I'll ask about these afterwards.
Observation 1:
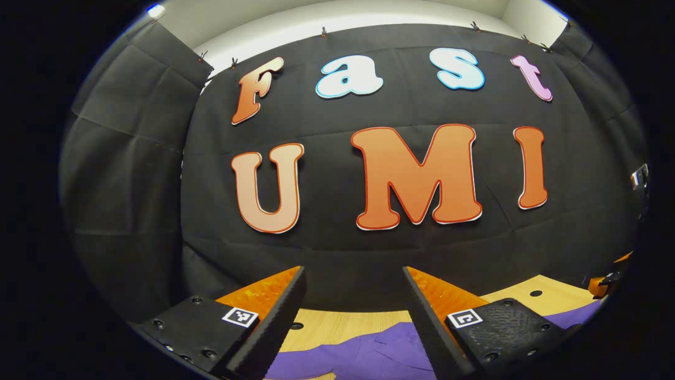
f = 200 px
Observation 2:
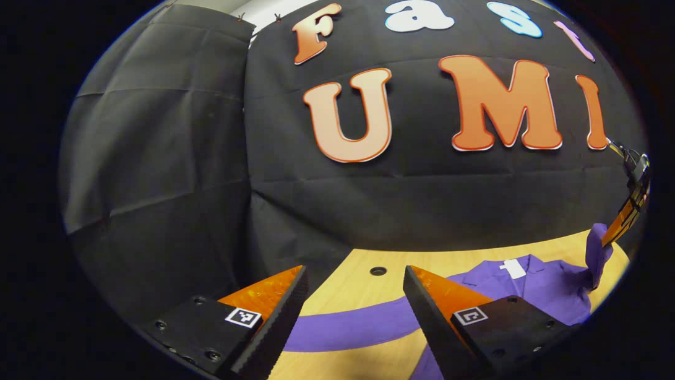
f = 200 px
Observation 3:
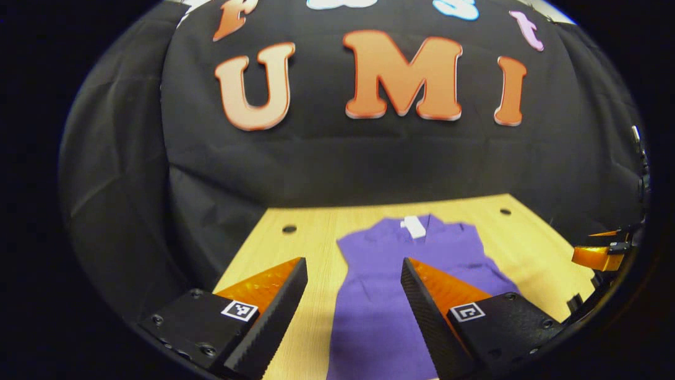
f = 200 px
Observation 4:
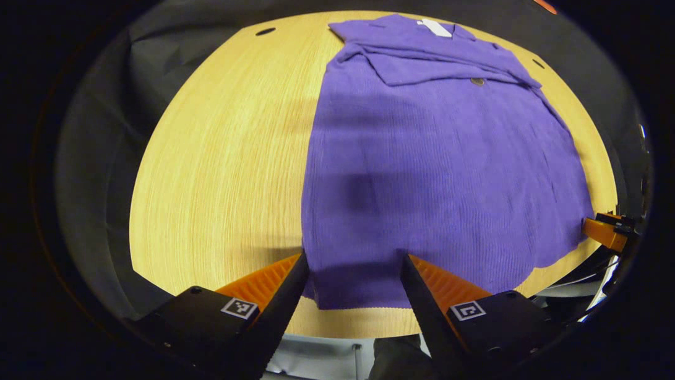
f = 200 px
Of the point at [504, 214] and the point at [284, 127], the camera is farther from the point at [284, 127].
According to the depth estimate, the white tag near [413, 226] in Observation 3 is 62.9 centimeters from the camera.
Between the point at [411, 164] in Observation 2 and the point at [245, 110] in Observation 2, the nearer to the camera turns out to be the point at [411, 164] in Observation 2.
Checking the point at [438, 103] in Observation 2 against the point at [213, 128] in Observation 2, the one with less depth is the point at [438, 103] in Observation 2.
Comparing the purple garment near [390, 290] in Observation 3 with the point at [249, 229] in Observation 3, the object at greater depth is the point at [249, 229] in Observation 3.
